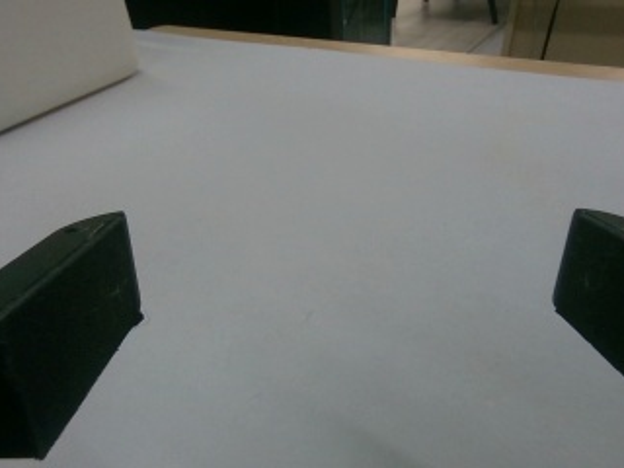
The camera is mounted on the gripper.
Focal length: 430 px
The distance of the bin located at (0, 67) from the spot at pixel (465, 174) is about 15.2in.
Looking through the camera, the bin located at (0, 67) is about 14.1in away.
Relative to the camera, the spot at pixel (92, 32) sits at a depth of 16.3in.
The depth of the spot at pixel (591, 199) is 9.1in.
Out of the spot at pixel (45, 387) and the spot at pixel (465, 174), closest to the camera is the spot at pixel (45, 387).
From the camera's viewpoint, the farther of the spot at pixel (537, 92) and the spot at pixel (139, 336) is the spot at pixel (537, 92).
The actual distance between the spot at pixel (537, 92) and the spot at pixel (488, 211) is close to 7.1in.
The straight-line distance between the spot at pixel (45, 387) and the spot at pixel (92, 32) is 17.7in.
